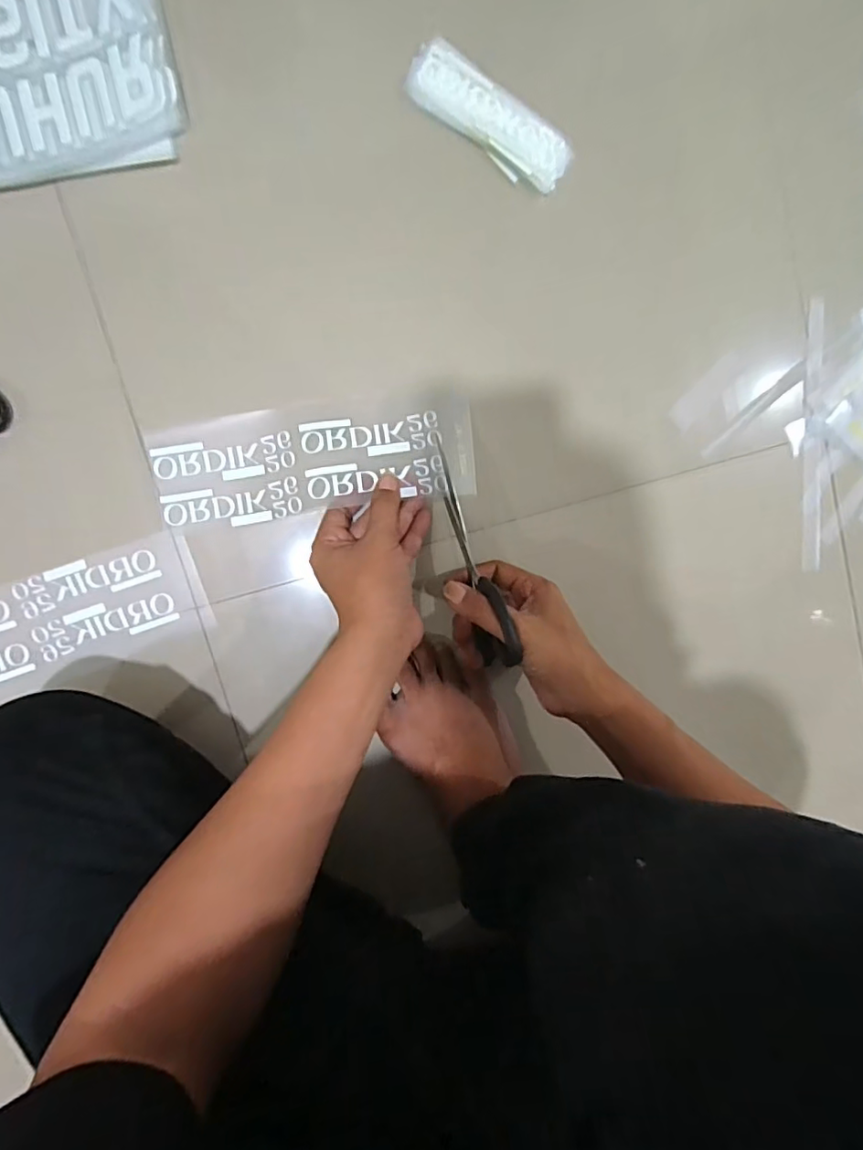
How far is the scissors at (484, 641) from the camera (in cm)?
47.6
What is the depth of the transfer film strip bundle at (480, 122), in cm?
46.7
